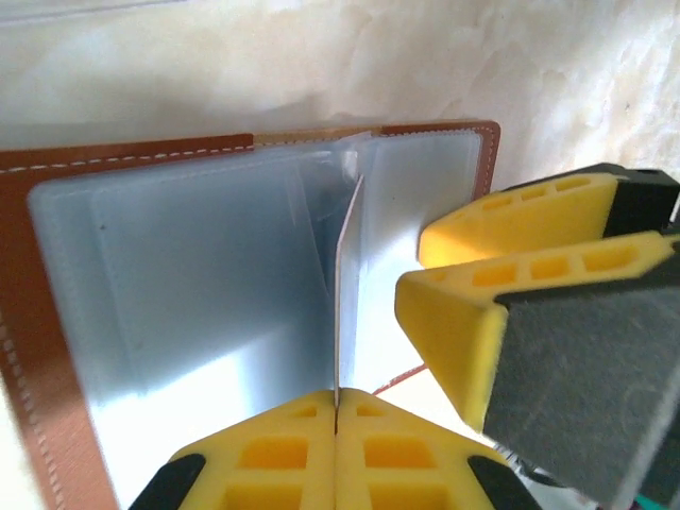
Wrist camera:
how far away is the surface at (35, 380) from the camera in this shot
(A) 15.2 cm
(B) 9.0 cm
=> B
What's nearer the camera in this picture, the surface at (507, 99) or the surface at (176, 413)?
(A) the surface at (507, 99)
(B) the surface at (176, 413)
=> B
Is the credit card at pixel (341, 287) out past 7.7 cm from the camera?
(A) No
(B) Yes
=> B
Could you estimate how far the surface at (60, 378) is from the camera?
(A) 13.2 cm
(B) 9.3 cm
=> B
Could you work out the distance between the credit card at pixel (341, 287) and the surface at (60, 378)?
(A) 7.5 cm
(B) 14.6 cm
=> A
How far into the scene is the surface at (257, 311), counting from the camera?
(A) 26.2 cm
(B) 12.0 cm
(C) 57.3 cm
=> B
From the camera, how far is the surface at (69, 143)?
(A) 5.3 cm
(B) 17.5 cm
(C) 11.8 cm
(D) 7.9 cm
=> D
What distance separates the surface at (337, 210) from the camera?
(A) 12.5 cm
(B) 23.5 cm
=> A
